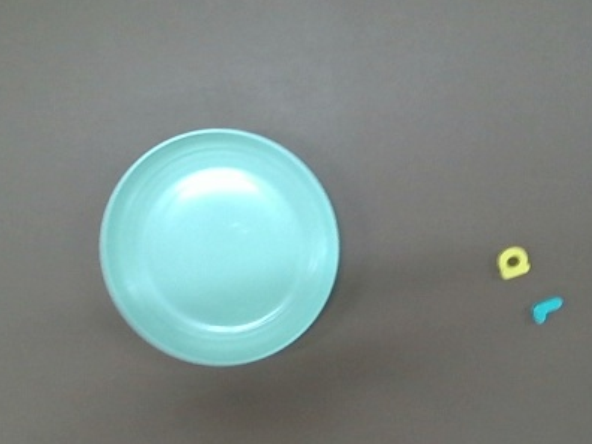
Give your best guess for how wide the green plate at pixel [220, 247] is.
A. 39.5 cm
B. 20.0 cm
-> B
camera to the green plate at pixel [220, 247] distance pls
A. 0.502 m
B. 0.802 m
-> A
